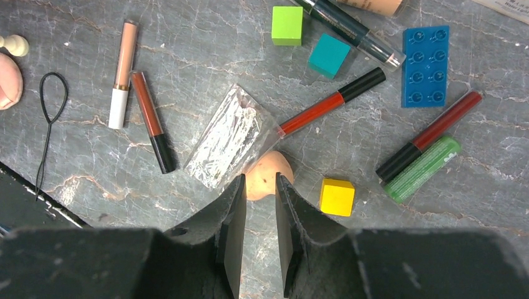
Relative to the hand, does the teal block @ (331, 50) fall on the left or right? right
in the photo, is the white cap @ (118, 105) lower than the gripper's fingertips nope
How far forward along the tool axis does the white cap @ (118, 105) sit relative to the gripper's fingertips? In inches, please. 4.7 inches
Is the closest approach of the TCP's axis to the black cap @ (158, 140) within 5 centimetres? nope
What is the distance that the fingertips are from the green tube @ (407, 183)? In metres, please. 0.144 metres
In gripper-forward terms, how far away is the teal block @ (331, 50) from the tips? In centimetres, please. 11.4 centimetres
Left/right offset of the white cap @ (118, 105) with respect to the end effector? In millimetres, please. left by 140 millimetres
